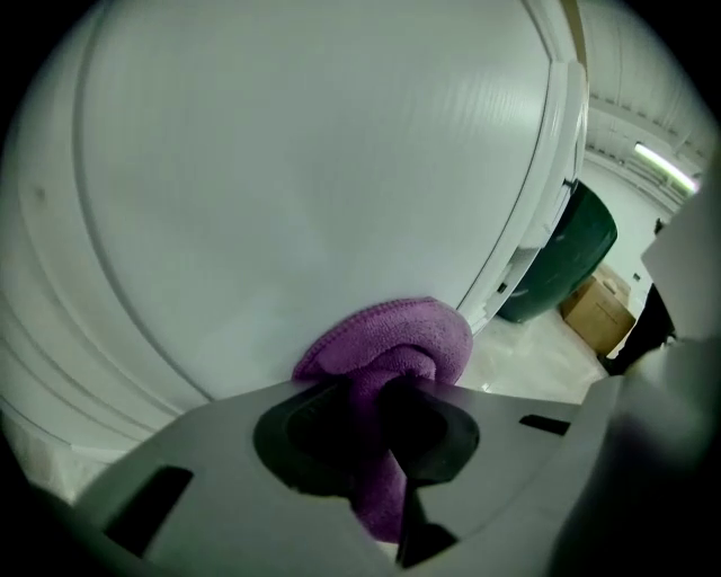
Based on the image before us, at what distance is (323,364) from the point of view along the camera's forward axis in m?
0.09

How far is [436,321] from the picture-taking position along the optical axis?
0.10 metres

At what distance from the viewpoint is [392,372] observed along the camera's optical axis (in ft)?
0.30

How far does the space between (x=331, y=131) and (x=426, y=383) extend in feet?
0.34

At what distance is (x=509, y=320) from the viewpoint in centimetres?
72.6

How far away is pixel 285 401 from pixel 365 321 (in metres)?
0.06

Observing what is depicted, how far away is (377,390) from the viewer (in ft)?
0.29

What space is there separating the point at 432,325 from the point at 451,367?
1.42 inches

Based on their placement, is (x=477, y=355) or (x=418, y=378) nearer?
(x=418, y=378)

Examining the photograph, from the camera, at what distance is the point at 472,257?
0.10 m

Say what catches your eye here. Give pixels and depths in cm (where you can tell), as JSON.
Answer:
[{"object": "cloth", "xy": [397, 342], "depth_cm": 9.3}, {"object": "door panel", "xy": [317, 170]}, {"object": "dark green bin", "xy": [569, 254]}, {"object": "box", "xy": [603, 319]}]

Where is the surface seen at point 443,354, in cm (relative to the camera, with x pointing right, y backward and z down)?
(5.3, -9.9, 4.3)

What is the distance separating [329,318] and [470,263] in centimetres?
9.6

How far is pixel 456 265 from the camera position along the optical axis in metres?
0.09

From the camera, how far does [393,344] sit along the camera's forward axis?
9.2 centimetres

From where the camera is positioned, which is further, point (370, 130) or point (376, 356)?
point (376, 356)

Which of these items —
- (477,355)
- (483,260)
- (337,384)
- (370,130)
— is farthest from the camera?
(477,355)

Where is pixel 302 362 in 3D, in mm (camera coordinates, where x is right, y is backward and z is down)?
(-35, -94, 45)
